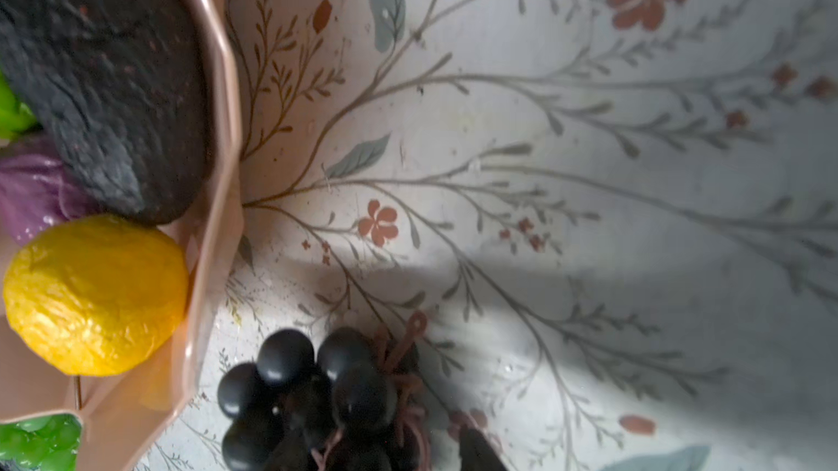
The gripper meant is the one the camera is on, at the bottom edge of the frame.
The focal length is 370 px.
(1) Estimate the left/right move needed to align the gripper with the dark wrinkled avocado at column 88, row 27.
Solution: Left 8.5 centimeters
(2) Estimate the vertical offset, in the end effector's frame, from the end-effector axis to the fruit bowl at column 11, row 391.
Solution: Down 4.7 centimeters
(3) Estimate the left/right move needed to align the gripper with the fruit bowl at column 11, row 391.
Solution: Left 17.6 centimeters
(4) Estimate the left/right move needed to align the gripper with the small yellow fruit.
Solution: Left 9.2 centimeters
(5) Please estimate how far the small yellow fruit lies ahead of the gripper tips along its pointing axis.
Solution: 3.4 centimeters
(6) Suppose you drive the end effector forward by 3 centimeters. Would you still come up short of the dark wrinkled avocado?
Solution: Yes
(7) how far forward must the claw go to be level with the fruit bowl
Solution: 6.0 centimeters
